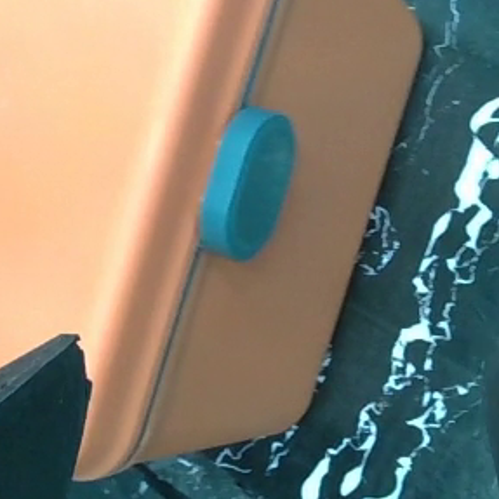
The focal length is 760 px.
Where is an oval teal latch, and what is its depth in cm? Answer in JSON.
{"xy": [251, 171], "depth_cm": 22.8}
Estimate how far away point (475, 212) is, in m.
0.325
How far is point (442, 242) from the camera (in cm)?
33.0
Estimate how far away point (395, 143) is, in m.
0.347
